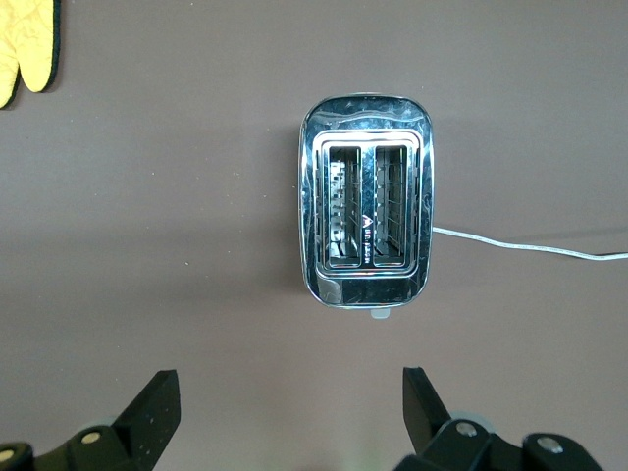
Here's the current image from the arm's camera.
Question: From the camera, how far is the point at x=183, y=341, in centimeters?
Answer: 65.0

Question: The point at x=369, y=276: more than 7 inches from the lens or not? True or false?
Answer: true

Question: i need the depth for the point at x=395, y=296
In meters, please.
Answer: 0.452

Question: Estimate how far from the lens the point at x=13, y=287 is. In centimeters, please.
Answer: 63.8

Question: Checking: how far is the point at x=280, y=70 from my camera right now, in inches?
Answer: 22.8

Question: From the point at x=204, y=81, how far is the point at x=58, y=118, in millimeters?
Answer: 241

